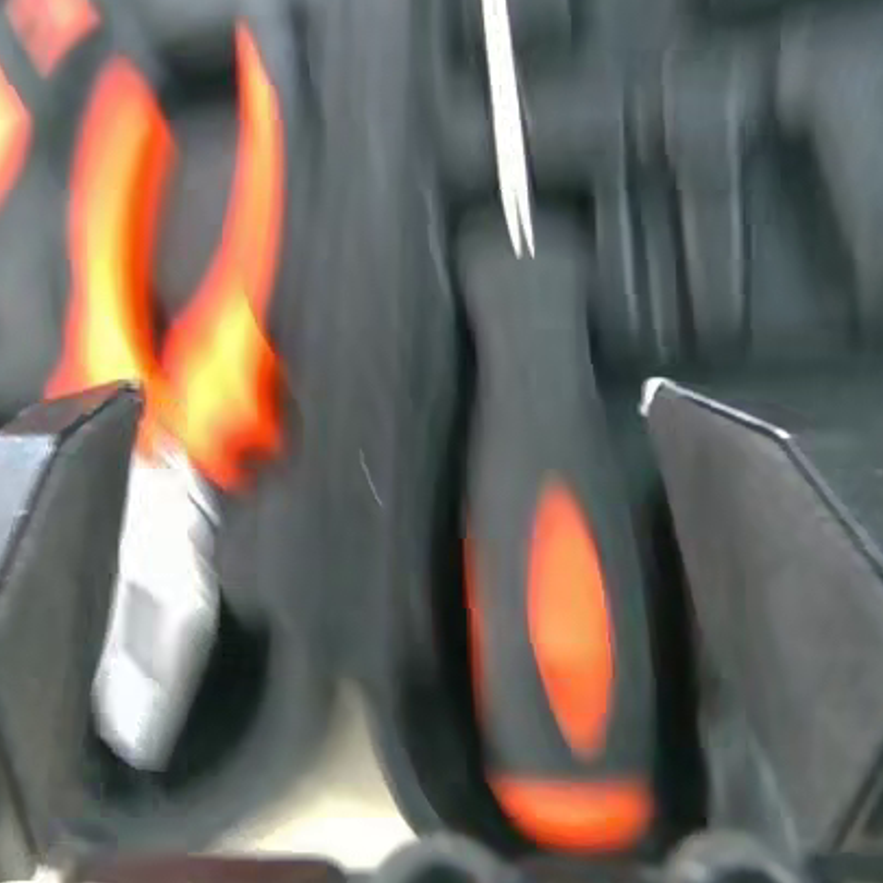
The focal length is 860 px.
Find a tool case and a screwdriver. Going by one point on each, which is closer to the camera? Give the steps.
Tool case: at (779, 155), depth ≈ 14.4 cm
Screwdriver: at (557, 598), depth ≈ 12.1 cm
Comparison: 12.1 < 14.4
Closer: screwdriver
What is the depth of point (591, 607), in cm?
12.0
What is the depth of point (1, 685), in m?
0.07
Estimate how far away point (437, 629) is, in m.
0.13
